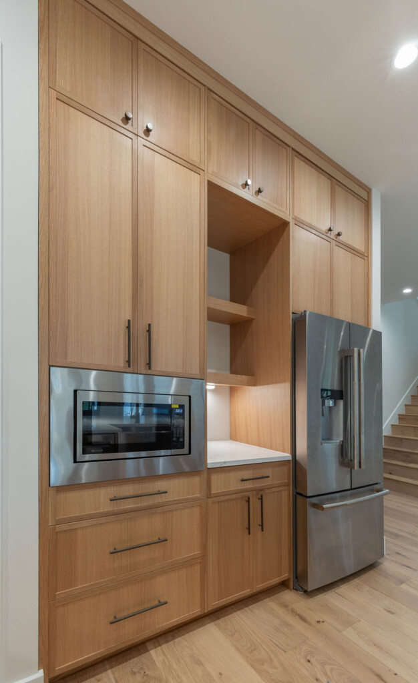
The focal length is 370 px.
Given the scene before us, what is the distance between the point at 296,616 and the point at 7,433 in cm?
176

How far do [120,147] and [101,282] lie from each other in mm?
628

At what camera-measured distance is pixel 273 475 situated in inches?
85.7

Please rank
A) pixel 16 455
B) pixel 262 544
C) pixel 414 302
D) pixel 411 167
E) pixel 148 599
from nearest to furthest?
pixel 16 455
pixel 148 599
pixel 262 544
pixel 411 167
pixel 414 302

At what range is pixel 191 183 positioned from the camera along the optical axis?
1940 mm

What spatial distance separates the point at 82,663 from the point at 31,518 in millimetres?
652

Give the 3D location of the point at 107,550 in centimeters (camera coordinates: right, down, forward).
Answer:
(-42, 87, 154)

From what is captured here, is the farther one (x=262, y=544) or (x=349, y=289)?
(x=349, y=289)

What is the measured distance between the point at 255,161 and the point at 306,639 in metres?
2.58

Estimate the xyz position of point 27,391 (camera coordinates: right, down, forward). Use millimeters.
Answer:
(-675, 188, 1385)

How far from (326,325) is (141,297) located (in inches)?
48.4

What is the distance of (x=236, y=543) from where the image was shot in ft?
6.51

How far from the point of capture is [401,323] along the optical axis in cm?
691

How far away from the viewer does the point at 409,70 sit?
2.00 meters

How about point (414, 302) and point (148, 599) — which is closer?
point (148, 599)

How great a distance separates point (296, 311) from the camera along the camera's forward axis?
2404mm

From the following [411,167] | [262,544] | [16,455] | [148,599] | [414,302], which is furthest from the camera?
[414,302]

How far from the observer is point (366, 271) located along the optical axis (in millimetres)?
3061

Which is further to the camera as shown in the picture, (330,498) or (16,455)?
(330,498)

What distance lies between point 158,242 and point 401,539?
313cm

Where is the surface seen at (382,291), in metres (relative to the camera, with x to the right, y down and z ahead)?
(2.87, -0.82, 6.14)

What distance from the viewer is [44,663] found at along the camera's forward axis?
137 cm

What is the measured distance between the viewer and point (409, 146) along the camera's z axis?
103 inches
